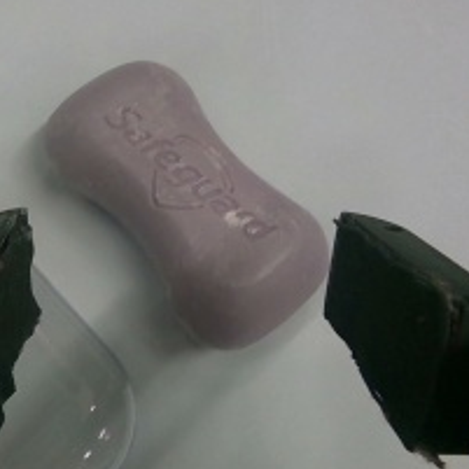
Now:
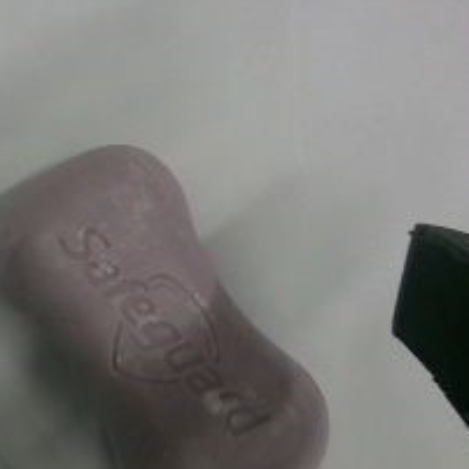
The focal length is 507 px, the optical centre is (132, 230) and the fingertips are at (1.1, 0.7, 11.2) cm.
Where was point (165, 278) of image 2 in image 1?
[185, 137]
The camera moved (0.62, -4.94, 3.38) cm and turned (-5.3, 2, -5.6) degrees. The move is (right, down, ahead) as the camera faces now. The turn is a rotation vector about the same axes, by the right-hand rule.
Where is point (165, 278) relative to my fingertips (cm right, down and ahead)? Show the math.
Match in image 1: (185, 137)
Lens distortion: small
With the camera's turn undone = (185, 137) rotated by (5.3, -2, 5.6) degrees = (179, 93)
Parallax in y = 93 − 278 = -185 px
Pixels from centre = 93 − 230 = -137 px
Depth = (focal length × move down − pixels from centre × move ahead) ÷ parallax = (507 × (-4.94) − (-137) × 3.38) ÷ (-185) = (-2504.58 − (-463.06)) ÷ (-185) = -2041.52 ÷ (-185) = 11.0 cm
Right of the camera = (x − centre x) × depth ÷ focal length = (165 − 132) × 11.0 ÷ 507 = 0.7 cm
Down from the camera = (y − centre y) × depth ÷ focal length = (278 − 230) × 11.0 ÷ 507 = 1.0 cm
Offset = (right, down, depth) − fingertips = (0.7, 1.0, 11.0) − (1.1, 0.7, 11.2) = (-0.4, 0.3, -0.2) cm
Between the fingers? yes
